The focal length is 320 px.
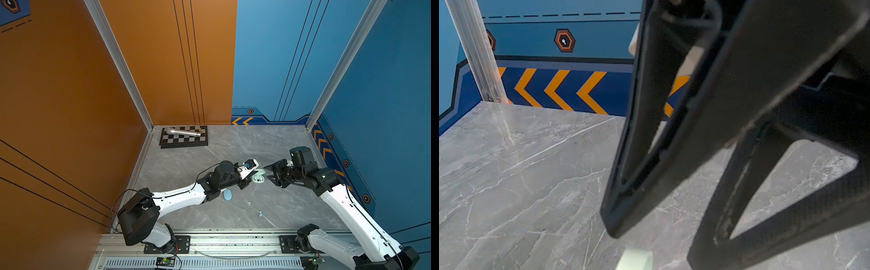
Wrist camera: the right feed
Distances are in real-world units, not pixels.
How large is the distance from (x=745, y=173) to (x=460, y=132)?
61.9cm

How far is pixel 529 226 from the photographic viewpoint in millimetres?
403

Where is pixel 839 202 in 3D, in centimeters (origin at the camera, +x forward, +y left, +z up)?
(10.5, -5.2, -1.9)

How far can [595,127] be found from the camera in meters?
0.58

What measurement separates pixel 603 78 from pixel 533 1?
0.19 metres

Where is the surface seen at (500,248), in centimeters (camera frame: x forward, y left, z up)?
(37.4, 19.7, -13.5)

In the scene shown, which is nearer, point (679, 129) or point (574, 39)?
point (679, 129)

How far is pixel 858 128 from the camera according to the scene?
0.11m

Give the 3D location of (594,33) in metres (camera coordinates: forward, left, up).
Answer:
(0.613, 0.116, 0.173)

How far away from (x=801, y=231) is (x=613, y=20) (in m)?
0.54

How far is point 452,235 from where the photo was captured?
1.277 ft

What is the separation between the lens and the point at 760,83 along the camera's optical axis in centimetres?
7.2

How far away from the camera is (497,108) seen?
0.65 metres

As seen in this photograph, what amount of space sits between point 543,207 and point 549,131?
0.19 m

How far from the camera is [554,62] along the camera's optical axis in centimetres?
66.5

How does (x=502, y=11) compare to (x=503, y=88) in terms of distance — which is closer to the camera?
(x=502, y=11)

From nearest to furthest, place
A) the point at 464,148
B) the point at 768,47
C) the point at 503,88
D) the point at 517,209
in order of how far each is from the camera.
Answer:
the point at 768,47 < the point at 517,209 < the point at 464,148 < the point at 503,88

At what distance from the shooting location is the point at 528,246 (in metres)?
0.38

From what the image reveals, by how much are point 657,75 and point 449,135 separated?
62.3 cm

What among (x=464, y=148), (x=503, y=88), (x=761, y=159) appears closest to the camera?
(x=761, y=159)

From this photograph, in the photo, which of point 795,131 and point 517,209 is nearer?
point 795,131

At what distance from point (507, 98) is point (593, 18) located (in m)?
0.30

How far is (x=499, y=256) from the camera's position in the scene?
36.3cm
